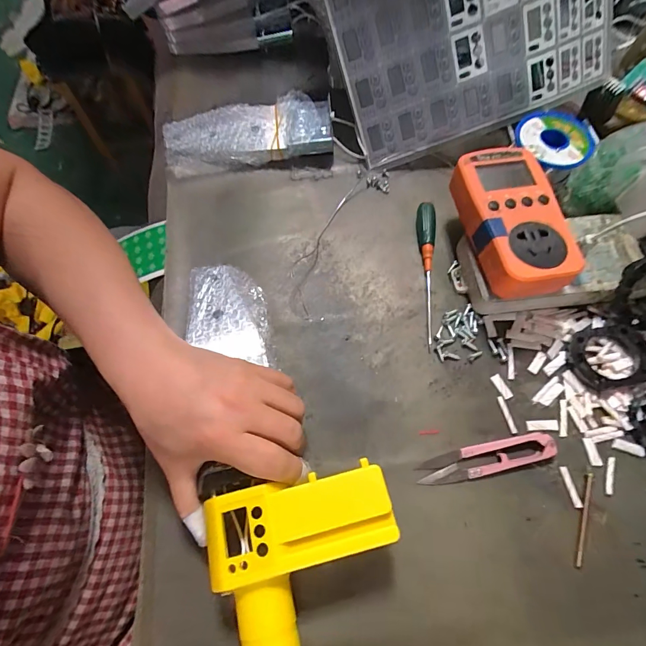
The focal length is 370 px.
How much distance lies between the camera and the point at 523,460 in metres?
0.277

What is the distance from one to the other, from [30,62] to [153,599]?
1837mm

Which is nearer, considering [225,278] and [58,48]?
[225,278]

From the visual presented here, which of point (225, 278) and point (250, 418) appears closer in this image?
point (250, 418)

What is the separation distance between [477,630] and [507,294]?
229mm

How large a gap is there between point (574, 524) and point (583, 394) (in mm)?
96

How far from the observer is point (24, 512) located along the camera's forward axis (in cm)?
25.3

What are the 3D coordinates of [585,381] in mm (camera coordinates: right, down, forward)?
(210, 47, 300)

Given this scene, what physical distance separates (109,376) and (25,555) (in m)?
0.127

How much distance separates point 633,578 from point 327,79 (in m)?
0.549

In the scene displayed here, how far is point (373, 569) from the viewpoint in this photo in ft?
0.824

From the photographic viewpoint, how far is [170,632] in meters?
0.239

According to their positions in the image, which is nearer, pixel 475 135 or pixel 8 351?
pixel 8 351

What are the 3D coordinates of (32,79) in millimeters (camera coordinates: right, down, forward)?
(-1062, -893, 1368)

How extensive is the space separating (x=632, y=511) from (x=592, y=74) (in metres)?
0.395

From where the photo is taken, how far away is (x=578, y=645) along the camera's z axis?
23.6 centimetres

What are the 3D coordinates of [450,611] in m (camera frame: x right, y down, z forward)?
(0.083, 0.186, 0.242)

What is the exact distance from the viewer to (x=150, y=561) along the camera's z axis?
0.259 m

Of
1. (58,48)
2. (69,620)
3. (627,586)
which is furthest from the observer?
(58,48)

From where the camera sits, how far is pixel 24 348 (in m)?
0.242

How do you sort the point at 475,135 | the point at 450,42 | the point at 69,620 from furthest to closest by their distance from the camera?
the point at 475,135, the point at 450,42, the point at 69,620

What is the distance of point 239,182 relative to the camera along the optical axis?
38.0 centimetres

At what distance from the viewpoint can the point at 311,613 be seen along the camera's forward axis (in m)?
0.241
